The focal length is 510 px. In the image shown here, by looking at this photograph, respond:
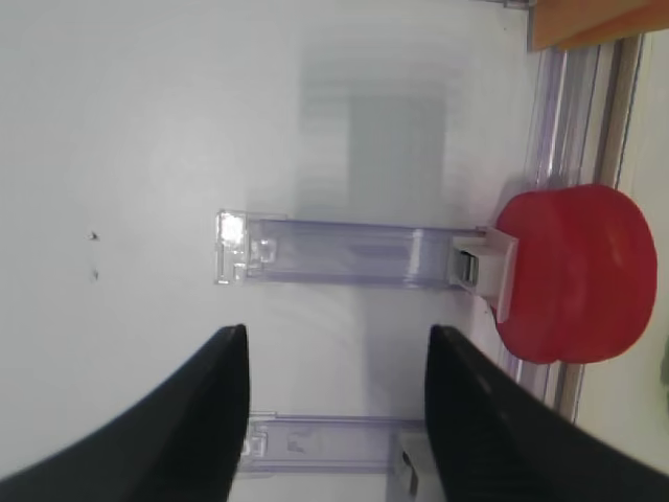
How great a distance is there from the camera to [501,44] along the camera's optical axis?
10.51 inches

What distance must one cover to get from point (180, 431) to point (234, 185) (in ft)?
0.664

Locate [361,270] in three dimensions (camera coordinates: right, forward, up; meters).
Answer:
(0.014, 0.283, -0.023)

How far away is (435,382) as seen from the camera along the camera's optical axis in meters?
0.109

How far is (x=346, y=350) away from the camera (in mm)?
291

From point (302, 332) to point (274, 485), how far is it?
95 millimetres

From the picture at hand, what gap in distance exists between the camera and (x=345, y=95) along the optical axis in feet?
0.869

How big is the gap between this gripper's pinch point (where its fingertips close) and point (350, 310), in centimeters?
16.7

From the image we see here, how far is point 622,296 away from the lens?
21.4 cm

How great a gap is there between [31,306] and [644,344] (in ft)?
1.131

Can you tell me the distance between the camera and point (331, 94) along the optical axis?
0.264 m

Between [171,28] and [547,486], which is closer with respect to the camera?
[547,486]

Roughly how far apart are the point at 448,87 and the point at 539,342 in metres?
0.135

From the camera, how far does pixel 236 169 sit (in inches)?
10.49

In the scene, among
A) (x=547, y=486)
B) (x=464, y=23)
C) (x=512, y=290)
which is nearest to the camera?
(x=547, y=486)

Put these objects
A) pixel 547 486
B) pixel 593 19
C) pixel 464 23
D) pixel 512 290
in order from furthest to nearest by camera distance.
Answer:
pixel 464 23, pixel 512 290, pixel 593 19, pixel 547 486

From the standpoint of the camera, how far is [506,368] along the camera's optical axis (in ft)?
0.992

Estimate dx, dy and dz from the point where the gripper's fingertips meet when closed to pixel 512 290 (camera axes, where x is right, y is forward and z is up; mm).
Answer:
(82, 121, -1)

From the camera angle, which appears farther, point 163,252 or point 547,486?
point 163,252

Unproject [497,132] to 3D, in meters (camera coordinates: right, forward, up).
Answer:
(0.086, 0.275, 0.051)

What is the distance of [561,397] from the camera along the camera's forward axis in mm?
305

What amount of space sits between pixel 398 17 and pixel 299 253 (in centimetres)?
13.2

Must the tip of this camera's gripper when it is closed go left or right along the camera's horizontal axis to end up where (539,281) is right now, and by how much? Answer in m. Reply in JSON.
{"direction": "right", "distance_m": 0.087}

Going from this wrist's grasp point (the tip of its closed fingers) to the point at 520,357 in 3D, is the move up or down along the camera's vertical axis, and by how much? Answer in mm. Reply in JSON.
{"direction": "down", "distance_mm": 32}

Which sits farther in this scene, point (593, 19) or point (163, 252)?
point (163, 252)

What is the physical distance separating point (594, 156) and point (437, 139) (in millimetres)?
87

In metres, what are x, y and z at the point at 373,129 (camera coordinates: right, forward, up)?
(0.020, 0.269, 0.052)
